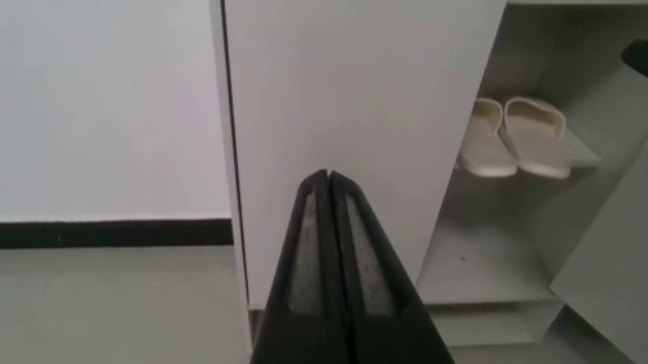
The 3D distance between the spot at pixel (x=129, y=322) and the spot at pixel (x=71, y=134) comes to 0.326 metres.
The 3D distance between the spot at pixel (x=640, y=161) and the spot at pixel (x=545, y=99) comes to 0.219 metres.
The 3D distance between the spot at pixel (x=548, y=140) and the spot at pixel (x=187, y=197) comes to 0.576 metres.
